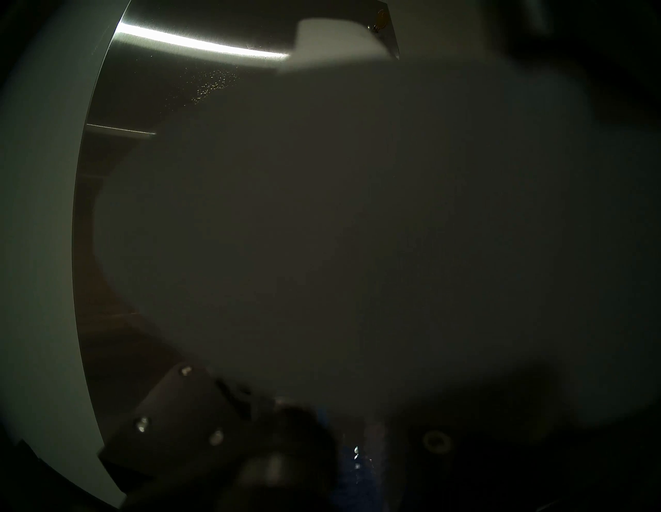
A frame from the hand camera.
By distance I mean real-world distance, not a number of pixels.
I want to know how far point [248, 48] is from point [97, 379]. 29.7 centimetres
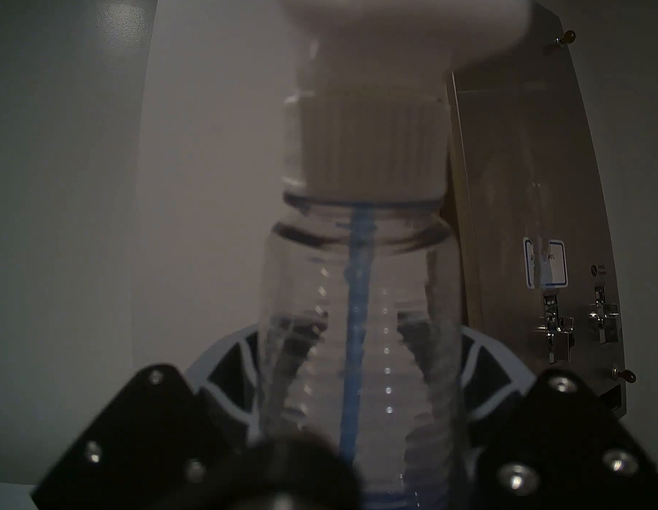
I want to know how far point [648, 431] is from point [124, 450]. 92.8 centimetres
